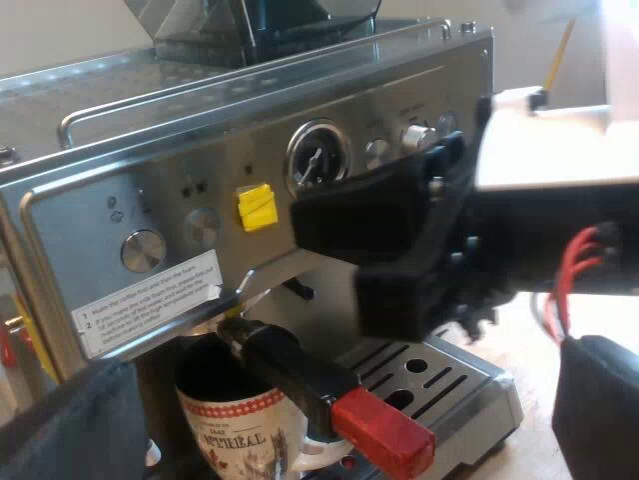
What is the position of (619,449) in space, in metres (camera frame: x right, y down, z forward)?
(0.043, 0.029, 0.091)

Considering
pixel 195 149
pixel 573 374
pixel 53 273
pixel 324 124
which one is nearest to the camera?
pixel 573 374

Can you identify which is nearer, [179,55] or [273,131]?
[273,131]

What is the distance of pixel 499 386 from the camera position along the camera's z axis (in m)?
0.479

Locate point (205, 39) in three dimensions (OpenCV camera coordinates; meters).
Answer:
(-0.082, -0.144, 0.407)

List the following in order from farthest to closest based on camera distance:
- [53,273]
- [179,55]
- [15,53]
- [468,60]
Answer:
[15,53]
[179,55]
[468,60]
[53,273]

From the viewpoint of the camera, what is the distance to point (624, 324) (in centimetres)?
61.3

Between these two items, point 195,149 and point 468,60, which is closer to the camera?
point 195,149

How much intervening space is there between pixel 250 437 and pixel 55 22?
490 mm

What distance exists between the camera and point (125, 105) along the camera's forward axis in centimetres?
26.9

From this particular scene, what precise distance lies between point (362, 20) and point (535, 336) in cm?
36.4

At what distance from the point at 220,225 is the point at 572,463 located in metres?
0.213

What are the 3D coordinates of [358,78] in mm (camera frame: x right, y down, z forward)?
(17, -97, 332)

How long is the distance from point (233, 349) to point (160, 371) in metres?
0.114

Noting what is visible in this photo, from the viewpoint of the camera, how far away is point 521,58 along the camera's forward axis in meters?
0.984

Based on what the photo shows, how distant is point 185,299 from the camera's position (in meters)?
0.288

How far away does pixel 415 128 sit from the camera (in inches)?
14.51

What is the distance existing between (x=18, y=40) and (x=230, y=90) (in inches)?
16.71

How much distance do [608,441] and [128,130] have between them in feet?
0.739

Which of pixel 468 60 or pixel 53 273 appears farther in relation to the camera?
pixel 468 60

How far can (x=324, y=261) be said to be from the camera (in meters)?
0.352

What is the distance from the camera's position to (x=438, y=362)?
50.7 centimetres

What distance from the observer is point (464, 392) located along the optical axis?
0.472 metres
